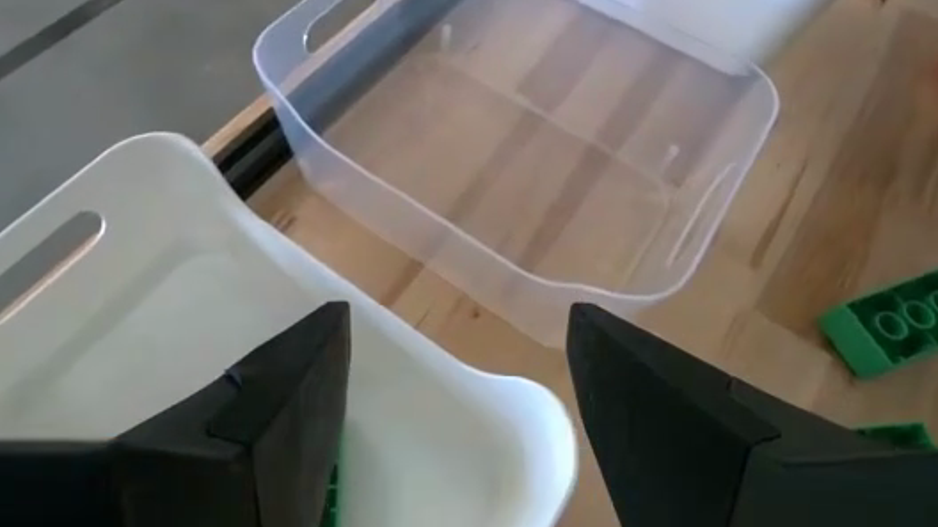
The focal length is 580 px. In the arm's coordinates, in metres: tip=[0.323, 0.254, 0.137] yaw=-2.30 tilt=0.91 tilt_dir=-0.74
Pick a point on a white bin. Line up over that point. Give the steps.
White bin: pixel (189, 281)
Where the gripper would land: (437, 473)
Error right in the picture: about -0.116 m
Error up in the picture: about 0.084 m
Picture right, in the arm's axes = (cos(yaw), sin(yaw)) = (cos(-2.30), sin(-2.30)) = (-0.666, -0.746)
Picture up, in the arm's axes = (-sin(yaw), cos(yaw)) = (0.746, -0.666)
Move = error right * picture right + error up * picture up = -0.116 * (-0.666, -0.746) + 0.084 * (0.746, -0.666) = (0.140, 0.031) m
Goal = tip + move = (0.323, 0.254) + (0.140, 0.031) = (0.463, 0.285) m
Distance to move = sqrt(0.140^2 + 0.031^2) = 0.143 m
Already lined up (within 0.02 m)? 0.143 >= 0.02, so no
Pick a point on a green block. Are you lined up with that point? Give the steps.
Green block: pixel (906, 322)
Where the gripper would land: (437, 473)
Error right in the picture: about 0.209 m
Error up in the picture: about 0.060 m
Picture right, in the arm's axes = (cos(yaw), sin(yaw)) = (cos(-2.30), sin(-2.30)) = (-0.666, -0.746)
Picture up, in the arm's axes = (-sin(yaw), cos(yaw)) = (0.746, -0.666)
Move = error right * picture right + error up * picture up = 0.209 * (-0.666, -0.746) + 0.060 * (0.746, -0.666) = (-0.094, -0.196) m
Goal = tip + move = (0.323, 0.254) + (-0.094, -0.196) = (0.229, 0.058) m
Distance to move = sqrt((-0.094)^2 + (-0.196)^2) = 0.217 m
Lined up (within 0.02 m)? 0.217 >= 0.02, so no
